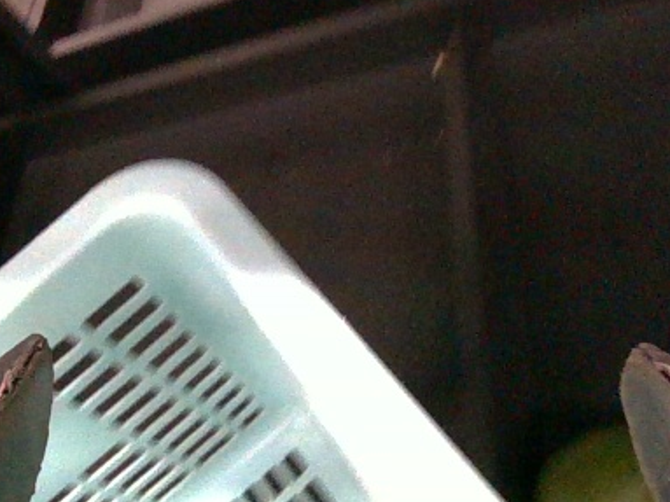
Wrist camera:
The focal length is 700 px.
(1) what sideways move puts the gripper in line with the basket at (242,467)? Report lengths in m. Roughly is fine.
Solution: Best guess: 0.03 metres left.
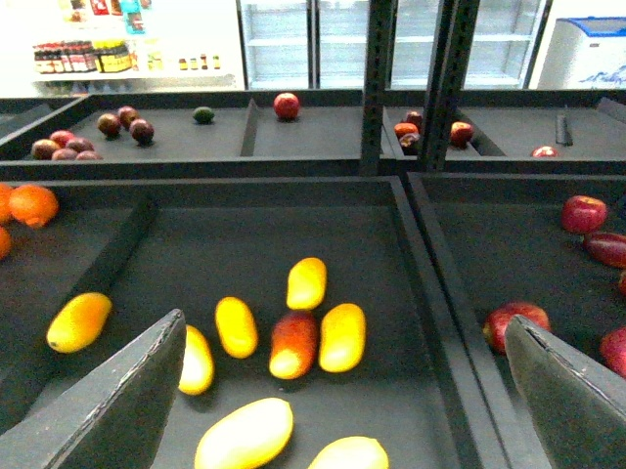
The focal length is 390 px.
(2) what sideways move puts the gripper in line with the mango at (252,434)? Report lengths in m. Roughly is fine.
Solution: Best guess: 0.08 metres left.
